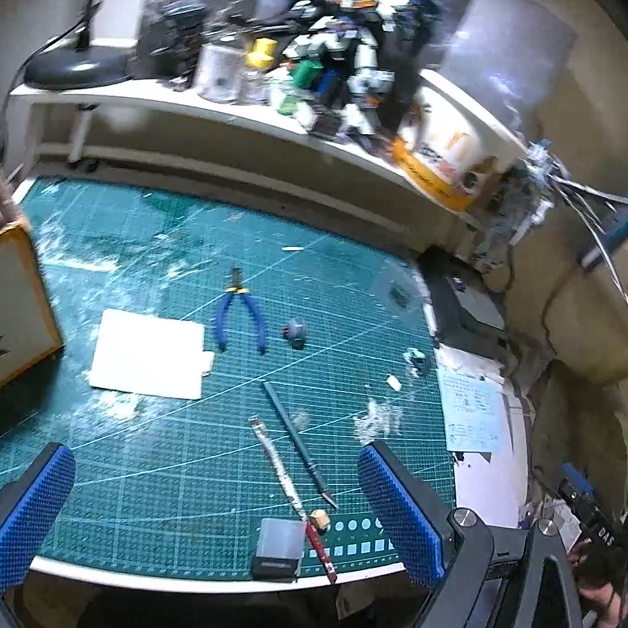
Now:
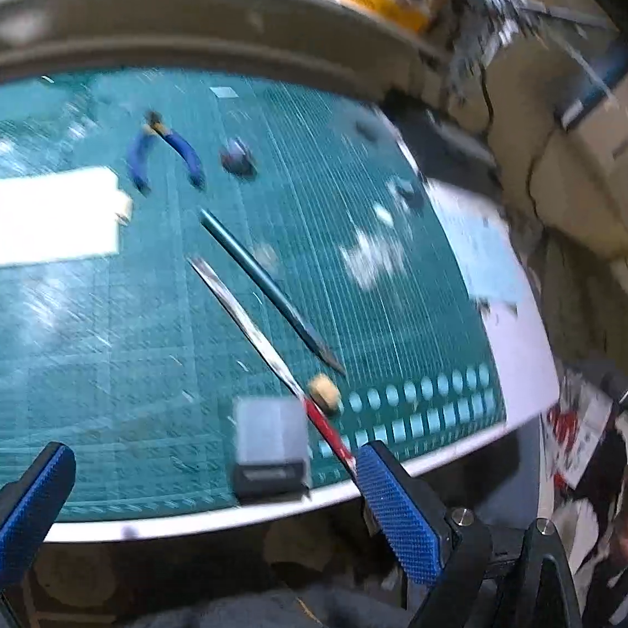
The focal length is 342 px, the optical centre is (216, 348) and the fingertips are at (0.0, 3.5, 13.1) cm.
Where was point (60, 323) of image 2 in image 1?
[151, 443]
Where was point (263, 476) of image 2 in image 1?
[271, 565]
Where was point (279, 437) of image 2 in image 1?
[286, 543]
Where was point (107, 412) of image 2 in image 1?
[178, 512]
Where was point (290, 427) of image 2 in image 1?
[293, 538]
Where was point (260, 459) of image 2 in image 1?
[272, 555]
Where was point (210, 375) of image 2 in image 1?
[249, 500]
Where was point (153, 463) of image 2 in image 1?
[203, 548]
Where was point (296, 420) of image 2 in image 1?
[298, 534]
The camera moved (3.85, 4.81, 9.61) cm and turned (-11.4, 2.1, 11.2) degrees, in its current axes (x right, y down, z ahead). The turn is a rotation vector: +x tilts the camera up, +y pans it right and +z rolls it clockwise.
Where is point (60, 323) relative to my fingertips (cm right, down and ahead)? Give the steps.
Match in image 1: (151, 443)
Lens distortion: too large to triangulate
Depth ≈ 17.6 cm
Right of the camera ≈ -8.7 cm
Down from the camera ≈ -1.4 cm
From the fingertips = (right, down, depth) − fingertips = (-8.7, -1.4, 17.6) − (0.0, 3.5, 13.1) = (-8.7, -4.9, 4.5) cm
Between the fingers? no
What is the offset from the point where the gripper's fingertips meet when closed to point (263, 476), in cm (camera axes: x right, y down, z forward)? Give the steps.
Match in image 1: (271, 565)
Lens distortion: too large to triangulate
Depth ≈ 16.1 cm
Right of the camera ≈ 2.3 cm
Down from the camera ≈ 6.4 cm
From the fingertips = (right, down, depth) − fingertips = (2.3, 6.4, 16.1) − (0.0, 3.5, 13.1) = (2.3, 2.9, 3.0) cm
Between the fingers? no
